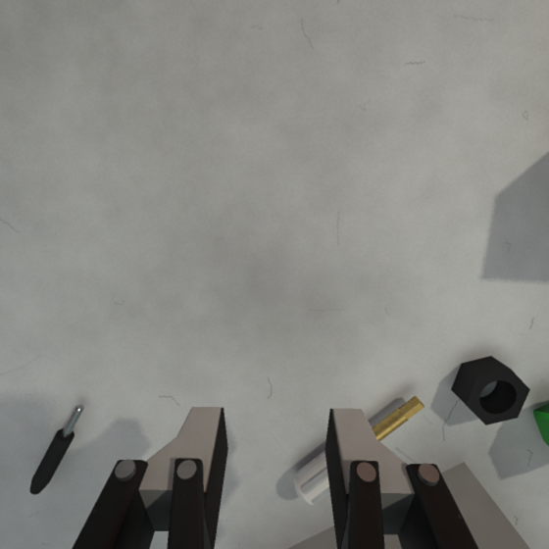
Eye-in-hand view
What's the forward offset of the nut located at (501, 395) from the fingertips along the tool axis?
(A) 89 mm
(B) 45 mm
B
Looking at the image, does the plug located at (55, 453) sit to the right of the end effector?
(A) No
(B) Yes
A
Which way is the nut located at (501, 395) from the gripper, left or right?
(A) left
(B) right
B
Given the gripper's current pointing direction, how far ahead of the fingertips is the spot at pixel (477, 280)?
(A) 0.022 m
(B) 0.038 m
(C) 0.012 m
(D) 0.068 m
D
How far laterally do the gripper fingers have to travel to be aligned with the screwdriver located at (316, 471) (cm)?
1.9 cm right.
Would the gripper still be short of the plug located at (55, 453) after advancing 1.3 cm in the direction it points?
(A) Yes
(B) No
A
